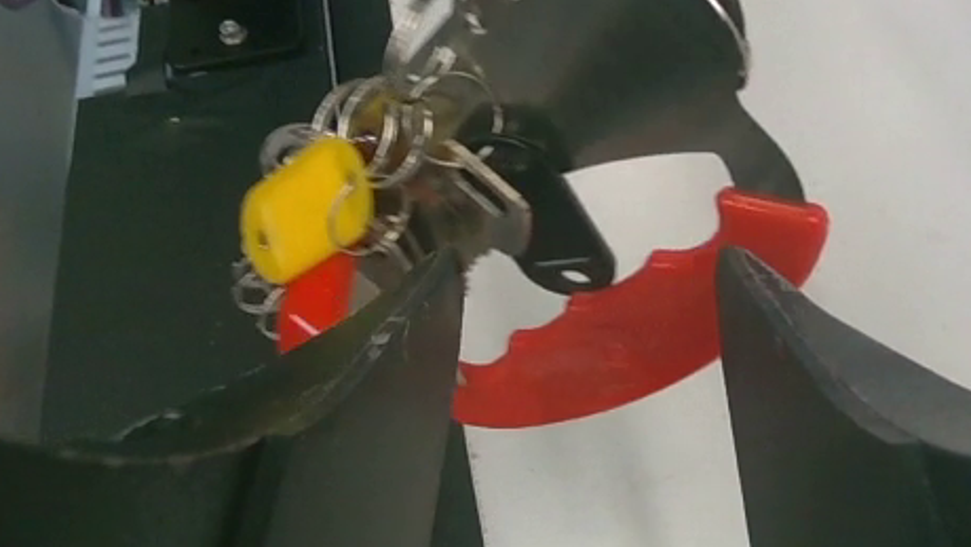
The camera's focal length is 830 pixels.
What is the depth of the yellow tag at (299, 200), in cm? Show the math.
Real span: about 2.0 cm
Endpoints: (281, 168), (331, 254)
Span in the image = sqrt((331 - 281)^2 + (254 - 168)^2) = 99 px
Depth = focal length * real span / span in the image = 830 * 2.0 / 99 = 16.8 cm
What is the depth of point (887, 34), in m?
0.455
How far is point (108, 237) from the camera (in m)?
0.372
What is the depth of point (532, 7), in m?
0.138
